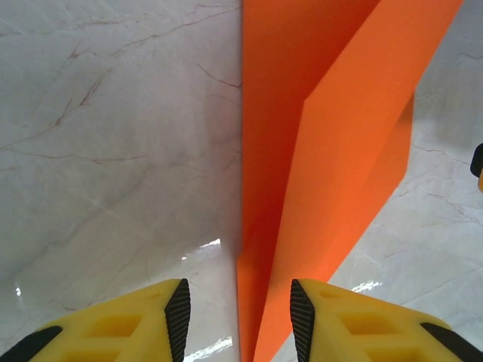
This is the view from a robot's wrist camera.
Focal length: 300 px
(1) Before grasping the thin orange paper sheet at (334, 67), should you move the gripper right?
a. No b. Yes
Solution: b. Yes
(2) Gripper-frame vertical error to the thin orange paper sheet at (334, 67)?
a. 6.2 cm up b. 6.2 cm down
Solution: a. 6.2 cm up
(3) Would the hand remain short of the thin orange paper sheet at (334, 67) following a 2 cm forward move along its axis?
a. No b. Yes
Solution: b. Yes
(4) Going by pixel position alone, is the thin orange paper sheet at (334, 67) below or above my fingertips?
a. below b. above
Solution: b. above
